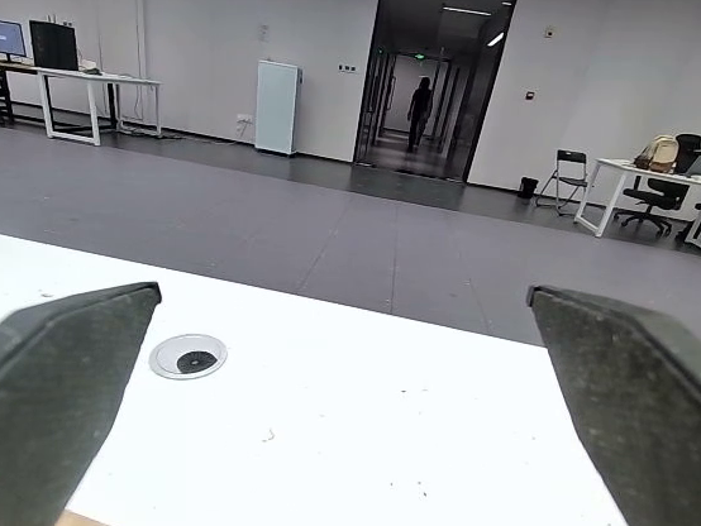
> How far is the point at [449, 379] from me, looking through this camera, in cm? Round it.
34 centimetres
> The point at [320, 500] nearer to the lens than the point at [629, 473]?
No
> Would the point at [196, 507] be farther from the viewpoint than the point at [239, 441]?
No
> At what distance from the camera does the point at [191, 401] appear, in cm? Round it.
27 centimetres
> camera to the point at [161, 478] distance pls
[cm] Round it.
21 centimetres
> Let me check the distance from the point at [161, 478] to the point at [191, 401]. [cm] Round it.
6 centimetres
> how far is it the point at [449, 379] to the point at [629, 473]
[cm] Round it.
29 centimetres
